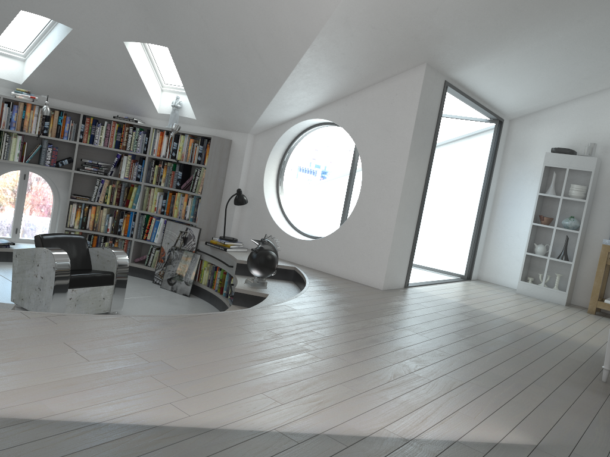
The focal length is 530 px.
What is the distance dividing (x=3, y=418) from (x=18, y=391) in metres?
0.21

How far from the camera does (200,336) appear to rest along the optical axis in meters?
3.10

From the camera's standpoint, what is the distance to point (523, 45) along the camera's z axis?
18.0 feet

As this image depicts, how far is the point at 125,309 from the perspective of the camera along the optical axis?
566cm

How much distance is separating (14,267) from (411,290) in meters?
4.15

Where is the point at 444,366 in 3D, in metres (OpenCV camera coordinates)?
(0.90, 0.99, 3.39)

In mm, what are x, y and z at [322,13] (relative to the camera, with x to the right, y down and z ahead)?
(147, -1666, 4409)

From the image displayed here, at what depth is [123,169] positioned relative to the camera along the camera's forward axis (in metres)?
7.15

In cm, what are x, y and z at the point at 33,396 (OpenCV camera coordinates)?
(-105, 71, 204)

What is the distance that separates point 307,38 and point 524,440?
3632 mm

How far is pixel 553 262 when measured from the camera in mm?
26985

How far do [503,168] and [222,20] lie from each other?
487 cm

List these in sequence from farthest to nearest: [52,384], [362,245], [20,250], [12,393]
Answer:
[362,245], [20,250], [52,384], [12,393]

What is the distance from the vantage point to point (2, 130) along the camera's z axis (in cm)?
669

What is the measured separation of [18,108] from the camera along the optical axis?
6.54 m

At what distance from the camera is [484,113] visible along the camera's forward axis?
23.9 feet

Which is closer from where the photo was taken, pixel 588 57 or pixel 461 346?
pixel 461 346

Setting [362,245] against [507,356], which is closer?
[507,356]

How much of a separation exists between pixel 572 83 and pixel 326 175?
3020 cm

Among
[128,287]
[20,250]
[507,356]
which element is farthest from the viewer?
[128,287]

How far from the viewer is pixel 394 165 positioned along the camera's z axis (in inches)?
224

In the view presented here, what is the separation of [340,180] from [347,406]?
23.9 metres

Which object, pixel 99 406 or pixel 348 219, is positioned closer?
pixel 99 406
